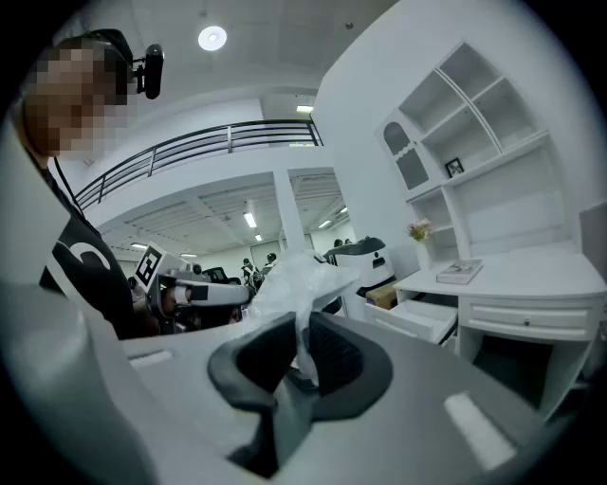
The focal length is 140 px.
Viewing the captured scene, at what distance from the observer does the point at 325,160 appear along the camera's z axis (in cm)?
226.3

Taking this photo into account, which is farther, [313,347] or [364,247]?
[364,247]

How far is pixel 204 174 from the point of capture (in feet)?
5.610

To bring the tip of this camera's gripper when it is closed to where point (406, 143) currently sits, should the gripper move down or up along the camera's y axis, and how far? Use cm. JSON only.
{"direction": "up", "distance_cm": 76.2}

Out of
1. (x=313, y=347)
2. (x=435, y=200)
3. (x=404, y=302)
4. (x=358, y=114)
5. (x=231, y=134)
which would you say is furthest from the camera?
(x=231, y=134)

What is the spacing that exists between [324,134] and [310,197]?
1720mm

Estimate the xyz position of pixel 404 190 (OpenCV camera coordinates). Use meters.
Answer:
(0.763, -0.385, 0.931)

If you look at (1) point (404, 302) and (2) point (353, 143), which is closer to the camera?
(1) point (404, 302)

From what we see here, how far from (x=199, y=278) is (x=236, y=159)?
2.257 meters

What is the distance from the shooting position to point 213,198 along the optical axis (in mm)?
2542

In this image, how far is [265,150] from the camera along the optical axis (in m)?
1.994

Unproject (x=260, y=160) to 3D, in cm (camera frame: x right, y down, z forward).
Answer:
(-67.4, -122.6, 195.1)

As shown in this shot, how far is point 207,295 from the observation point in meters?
0.154

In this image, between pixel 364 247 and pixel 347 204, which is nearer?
pixel 364 247

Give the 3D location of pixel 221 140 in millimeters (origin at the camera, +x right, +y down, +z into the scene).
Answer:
(-1494, -1806, 2036)

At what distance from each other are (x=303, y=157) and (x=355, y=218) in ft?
4.253

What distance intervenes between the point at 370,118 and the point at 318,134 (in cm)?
156.7

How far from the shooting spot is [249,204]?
3.187m

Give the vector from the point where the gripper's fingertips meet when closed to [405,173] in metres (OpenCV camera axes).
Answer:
(0.761, -0.558, 0.777)

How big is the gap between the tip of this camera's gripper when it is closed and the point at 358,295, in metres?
1.266

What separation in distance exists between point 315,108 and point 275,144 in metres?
1.207

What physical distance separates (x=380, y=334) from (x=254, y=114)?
3805 millimetres

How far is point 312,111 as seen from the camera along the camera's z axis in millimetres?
2485

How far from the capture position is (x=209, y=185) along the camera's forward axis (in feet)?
5.902

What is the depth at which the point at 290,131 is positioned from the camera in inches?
98.23

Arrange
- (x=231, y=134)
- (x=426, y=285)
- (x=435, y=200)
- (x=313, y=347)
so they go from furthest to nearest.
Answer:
(x=231, y=134) > (x=435, y=200) > (x=426, y=285) > (x=313, y=347)

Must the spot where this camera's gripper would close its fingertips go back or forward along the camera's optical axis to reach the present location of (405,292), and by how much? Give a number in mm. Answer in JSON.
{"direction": "forward", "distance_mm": 695}
